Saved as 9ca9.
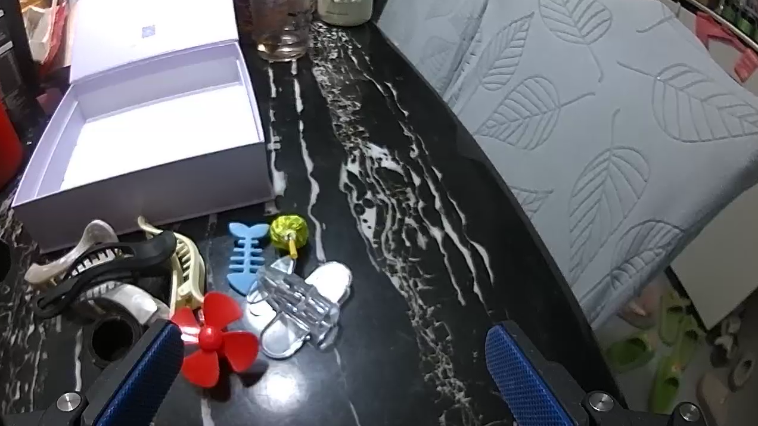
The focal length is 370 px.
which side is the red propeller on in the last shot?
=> left
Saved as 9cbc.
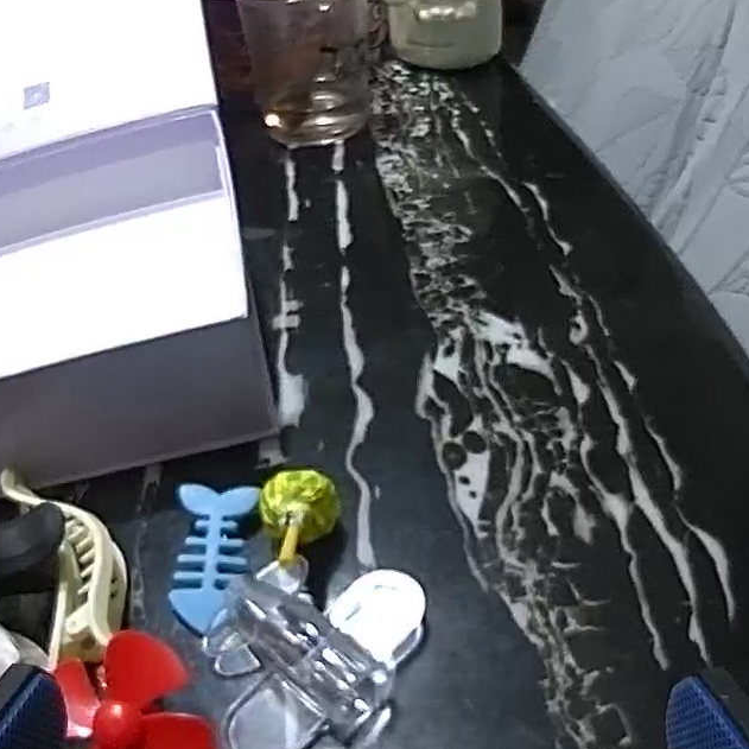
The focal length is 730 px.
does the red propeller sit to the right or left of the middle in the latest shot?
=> left
